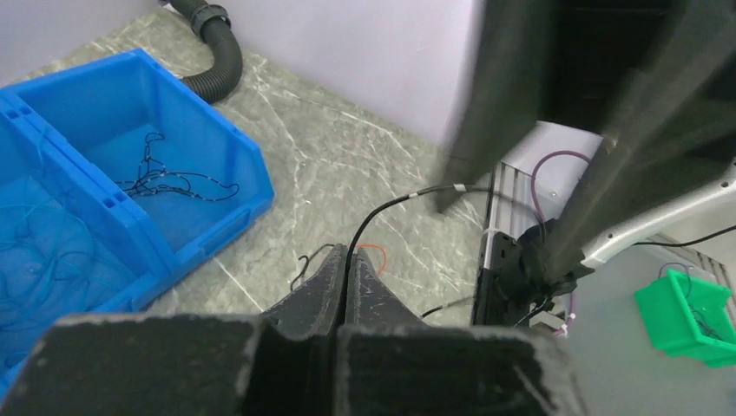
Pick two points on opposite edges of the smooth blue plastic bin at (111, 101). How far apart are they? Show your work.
Real span ≈ 25.3 cm
Edges: (78, 66), (236, 235)
Apparent span = √((236 − 78)² + (235 − 66)²) = 231 px
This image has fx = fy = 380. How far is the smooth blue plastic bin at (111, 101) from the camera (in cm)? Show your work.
Depth = focal length × real span ÷ apparent span = 380 × 25.3 ÷ 231 = 41.6 cm
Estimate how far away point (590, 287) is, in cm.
64.4
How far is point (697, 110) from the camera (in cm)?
9.8
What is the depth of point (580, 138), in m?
0.677
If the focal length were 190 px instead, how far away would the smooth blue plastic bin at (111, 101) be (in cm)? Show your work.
Depth = focal length × real span ÷ apparent span = 190 × 25.3 ÷ 231 = 20.8 cm
